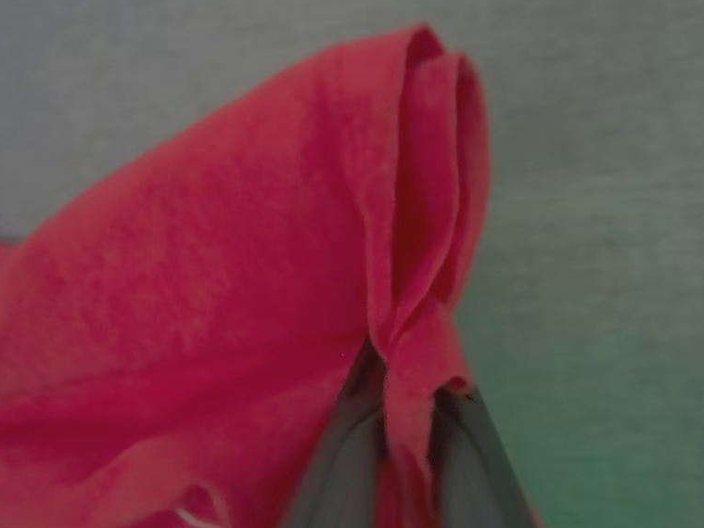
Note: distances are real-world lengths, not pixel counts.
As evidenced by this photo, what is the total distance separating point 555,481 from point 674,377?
3.8 centimetres

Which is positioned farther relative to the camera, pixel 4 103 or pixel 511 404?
pixel 4 103

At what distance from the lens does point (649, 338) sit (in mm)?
104

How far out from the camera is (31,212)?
0.495 feet

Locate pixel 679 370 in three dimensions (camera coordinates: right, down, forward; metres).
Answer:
(0.078, 0.026, 0.102)

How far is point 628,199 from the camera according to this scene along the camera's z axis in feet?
0.354

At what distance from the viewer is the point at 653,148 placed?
107 millimetres

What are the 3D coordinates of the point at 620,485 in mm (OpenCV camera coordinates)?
(64, 53, 104)

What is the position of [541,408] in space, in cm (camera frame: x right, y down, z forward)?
(4.7, 3.6, 11.0)

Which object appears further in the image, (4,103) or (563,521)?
(4,103)

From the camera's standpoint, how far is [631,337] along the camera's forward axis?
0.105 m

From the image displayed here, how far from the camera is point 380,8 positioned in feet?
0.427

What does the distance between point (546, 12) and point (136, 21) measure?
12.7 cm

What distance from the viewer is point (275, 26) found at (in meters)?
0.138

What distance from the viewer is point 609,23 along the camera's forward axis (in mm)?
113

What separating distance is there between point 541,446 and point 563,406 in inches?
0.44

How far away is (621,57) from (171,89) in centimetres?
13.0

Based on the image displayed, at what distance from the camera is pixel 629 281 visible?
0.106m

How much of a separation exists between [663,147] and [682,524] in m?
0.091

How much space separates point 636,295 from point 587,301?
1.2 centimetres

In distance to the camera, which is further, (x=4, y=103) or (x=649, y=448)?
(x=4, y=103)
